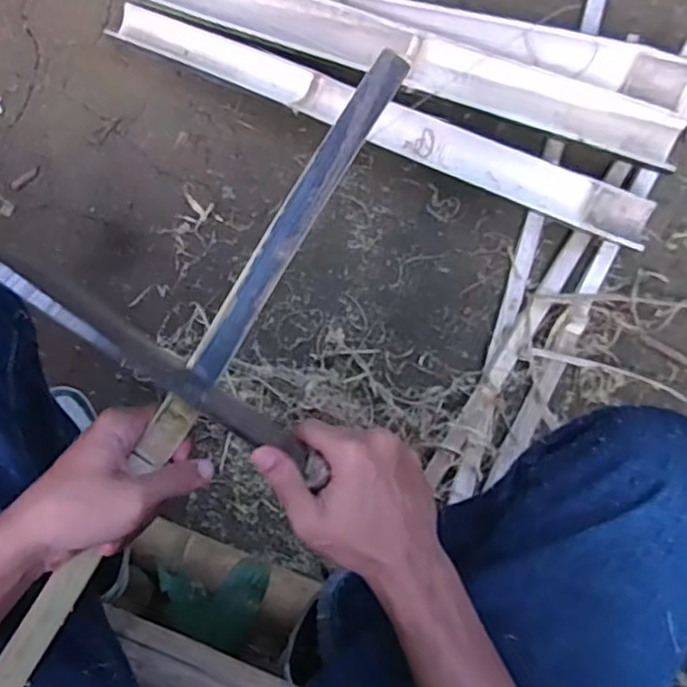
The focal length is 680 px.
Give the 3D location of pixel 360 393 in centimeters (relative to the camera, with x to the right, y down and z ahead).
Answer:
(1.9, 7.2, 99.8)

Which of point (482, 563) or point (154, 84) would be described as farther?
point (154, 84)

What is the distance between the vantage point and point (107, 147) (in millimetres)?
1071

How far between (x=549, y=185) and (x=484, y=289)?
18.4 cm

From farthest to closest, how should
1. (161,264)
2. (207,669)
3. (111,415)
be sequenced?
(161,264)
(207,669)
(111,415)

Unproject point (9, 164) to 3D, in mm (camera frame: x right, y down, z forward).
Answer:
(-547, -293, 1039)

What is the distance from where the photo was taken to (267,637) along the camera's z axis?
916 millimetres

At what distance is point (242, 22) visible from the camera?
1.111 m

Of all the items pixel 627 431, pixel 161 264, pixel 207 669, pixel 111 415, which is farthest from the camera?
pixel 161 264

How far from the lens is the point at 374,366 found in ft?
3.359

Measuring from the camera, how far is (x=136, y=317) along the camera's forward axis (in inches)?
40.34

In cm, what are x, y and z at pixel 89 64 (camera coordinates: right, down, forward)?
(-43.6, -47.7, 110.2)

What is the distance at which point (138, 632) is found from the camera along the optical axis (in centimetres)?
53.7

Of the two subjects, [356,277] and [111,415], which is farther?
[356,277]

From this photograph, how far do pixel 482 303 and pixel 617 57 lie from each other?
443 millimetres

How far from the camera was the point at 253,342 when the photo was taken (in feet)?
3.359

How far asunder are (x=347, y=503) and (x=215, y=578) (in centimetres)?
44.5

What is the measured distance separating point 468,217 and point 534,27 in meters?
0.317

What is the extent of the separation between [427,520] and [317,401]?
54.9 cm

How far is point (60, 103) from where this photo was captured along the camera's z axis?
107.9 centimetres

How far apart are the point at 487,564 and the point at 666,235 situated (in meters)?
0.852

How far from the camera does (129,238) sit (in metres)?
1.047

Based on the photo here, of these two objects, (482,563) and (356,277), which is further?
(356,277)
